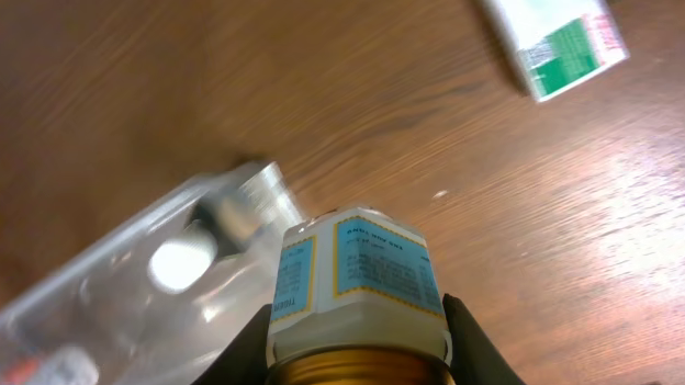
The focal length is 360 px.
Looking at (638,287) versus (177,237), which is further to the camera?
(638,287)

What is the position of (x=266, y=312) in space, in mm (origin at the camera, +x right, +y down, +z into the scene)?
(-18, 29, 86)

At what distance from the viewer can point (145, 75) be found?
0.299 metres

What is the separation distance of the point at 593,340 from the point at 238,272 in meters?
0.332

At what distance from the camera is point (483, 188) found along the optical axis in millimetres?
284

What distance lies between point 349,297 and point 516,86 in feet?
0.780

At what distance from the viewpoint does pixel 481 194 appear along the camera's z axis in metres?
0.286

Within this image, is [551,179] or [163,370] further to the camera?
[163,370]

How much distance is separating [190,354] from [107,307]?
0.111m

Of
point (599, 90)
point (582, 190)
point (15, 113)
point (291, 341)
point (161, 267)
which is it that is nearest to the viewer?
point (291, 341)

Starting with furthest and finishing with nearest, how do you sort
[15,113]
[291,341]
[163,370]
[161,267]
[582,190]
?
[163,370] > [15,113] > [582,190] > [161,267] > [291,341]

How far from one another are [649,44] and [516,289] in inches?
7.97

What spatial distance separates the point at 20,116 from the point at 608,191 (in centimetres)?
52.1

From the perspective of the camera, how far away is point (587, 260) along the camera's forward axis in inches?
11.42

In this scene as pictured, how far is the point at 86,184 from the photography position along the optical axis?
350 mm

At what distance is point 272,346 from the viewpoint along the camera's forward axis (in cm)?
7.4

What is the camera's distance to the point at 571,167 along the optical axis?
267 mm

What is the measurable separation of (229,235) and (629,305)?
1.080ft

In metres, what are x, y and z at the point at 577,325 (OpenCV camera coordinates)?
(0.206, 0.116, 0.312)

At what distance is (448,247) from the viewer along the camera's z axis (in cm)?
30.7

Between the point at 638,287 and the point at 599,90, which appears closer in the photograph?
the point at 599,90

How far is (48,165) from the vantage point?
1.146ft

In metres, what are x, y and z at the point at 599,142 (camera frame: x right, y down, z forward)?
(0.187, -0.037, 0.258)
